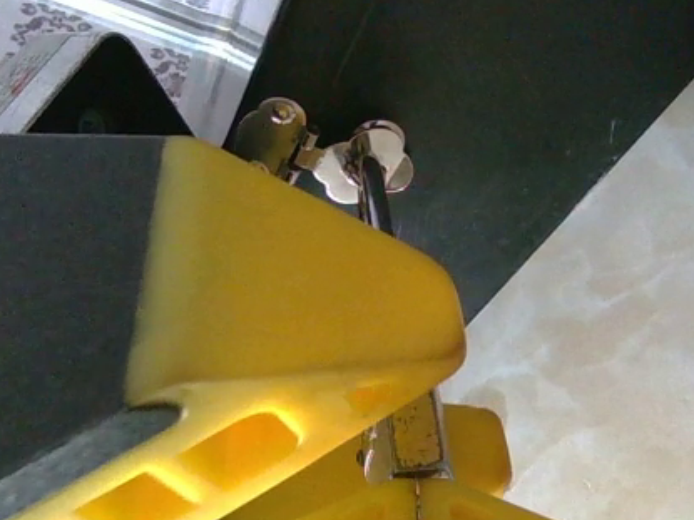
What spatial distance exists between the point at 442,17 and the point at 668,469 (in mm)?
96

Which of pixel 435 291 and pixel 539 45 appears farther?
pixel 539 45

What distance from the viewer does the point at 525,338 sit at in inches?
6.66

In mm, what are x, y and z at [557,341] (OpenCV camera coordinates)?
(52, 20, 157)

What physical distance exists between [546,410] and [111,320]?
0.394 feet

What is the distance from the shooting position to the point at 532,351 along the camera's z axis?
16.5 cm

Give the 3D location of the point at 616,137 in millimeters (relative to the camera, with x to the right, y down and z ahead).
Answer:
(62, -28, 146)

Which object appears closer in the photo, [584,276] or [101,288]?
[101,288]

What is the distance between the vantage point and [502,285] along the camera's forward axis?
0.185 meters

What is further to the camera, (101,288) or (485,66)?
(485,66)

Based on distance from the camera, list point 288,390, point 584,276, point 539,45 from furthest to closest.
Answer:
1. point 584,276
2. point 539,45
3. point 288,390

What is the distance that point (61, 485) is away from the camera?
0.189 feet

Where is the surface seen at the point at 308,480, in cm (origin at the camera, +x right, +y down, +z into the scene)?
(-0.7, 4.1, 12.3)

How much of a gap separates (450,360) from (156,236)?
3.5 cm

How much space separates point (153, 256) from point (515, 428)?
12.5 cm

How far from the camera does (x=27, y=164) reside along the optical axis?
8.2 centimetres

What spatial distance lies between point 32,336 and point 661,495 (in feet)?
0.364

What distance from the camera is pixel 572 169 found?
0.503ft

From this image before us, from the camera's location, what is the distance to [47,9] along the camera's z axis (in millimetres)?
739

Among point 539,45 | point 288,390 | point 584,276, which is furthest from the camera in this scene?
point 584,276

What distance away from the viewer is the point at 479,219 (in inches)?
6.52

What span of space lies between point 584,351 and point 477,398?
0.147ft

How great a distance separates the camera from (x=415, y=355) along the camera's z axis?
0.236 feet
